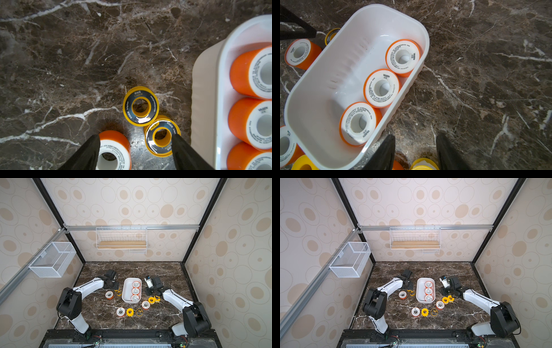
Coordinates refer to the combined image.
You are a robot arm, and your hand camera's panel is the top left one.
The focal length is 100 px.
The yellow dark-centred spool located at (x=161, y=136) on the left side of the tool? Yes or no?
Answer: no
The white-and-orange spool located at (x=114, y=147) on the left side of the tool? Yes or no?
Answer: yes
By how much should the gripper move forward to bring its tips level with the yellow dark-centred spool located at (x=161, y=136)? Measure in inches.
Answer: approx. 1.8 inches
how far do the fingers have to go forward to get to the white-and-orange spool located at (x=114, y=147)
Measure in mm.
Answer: approx. 23 millimeters
